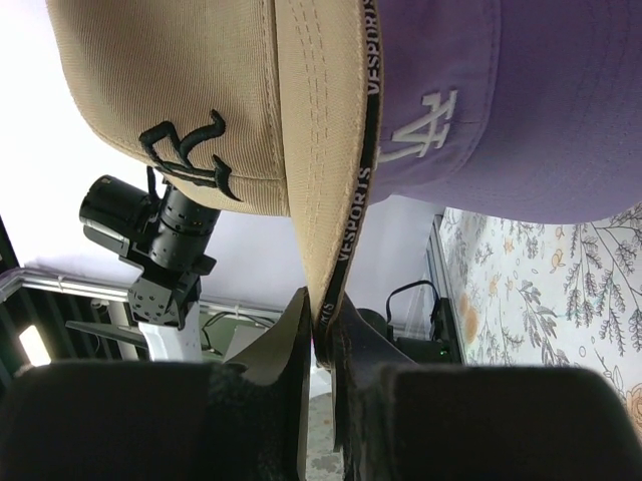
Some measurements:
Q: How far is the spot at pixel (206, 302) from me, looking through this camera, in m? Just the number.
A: 0.878
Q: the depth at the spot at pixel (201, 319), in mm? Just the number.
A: 844
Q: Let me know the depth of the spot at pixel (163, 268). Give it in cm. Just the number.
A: 41.3
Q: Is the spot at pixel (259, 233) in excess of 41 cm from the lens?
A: yes
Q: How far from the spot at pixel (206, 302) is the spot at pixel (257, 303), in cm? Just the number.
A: 11.4
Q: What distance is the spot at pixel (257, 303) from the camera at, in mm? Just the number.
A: 883
